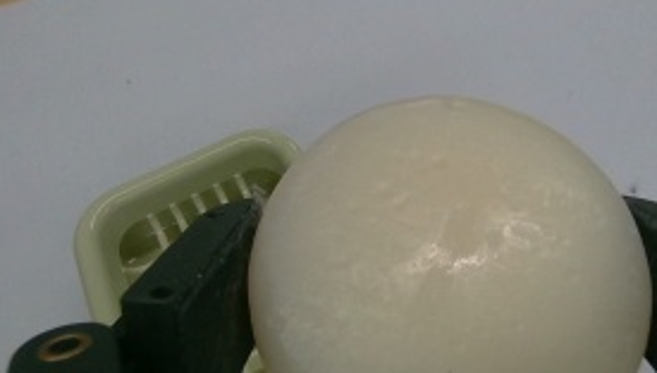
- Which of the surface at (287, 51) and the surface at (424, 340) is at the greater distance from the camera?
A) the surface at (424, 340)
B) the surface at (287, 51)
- B)
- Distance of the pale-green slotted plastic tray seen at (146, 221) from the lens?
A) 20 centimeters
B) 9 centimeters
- A)
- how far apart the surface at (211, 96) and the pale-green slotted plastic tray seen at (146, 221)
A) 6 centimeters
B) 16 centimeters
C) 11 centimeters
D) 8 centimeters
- D)
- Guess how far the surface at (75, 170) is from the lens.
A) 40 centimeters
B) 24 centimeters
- B)
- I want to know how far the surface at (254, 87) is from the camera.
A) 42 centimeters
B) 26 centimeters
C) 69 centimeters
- B)
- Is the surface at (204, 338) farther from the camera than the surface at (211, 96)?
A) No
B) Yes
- A)
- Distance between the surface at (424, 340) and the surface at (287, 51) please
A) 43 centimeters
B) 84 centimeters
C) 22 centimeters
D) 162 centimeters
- C)
